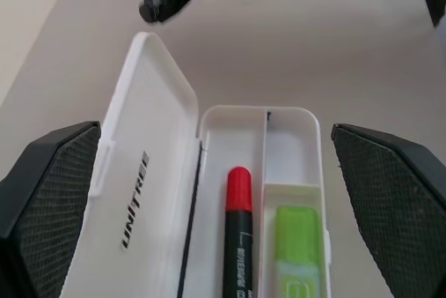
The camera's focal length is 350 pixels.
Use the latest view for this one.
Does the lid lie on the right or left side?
right

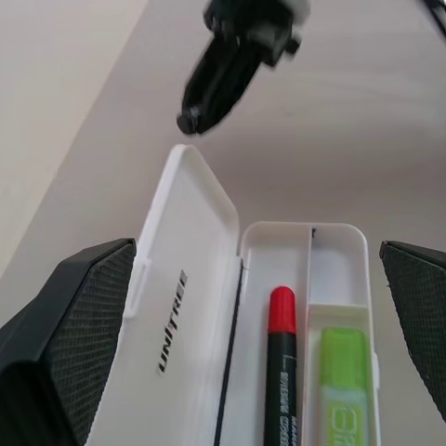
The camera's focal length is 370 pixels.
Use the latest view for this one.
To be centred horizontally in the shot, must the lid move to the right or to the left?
left

